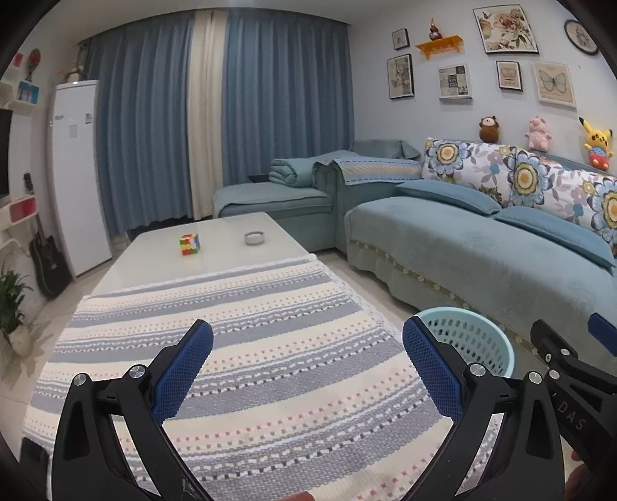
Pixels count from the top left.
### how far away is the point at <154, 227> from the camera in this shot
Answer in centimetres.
212.3 centimetres or so.

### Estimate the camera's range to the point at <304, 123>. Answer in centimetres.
I'd say 221.8 centimetres.

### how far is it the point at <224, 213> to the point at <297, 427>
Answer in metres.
It's about 1.194 metres.

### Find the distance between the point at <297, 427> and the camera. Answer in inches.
About 8.6 inches from the camera.

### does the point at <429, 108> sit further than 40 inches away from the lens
yes

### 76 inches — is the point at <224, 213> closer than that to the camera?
yes

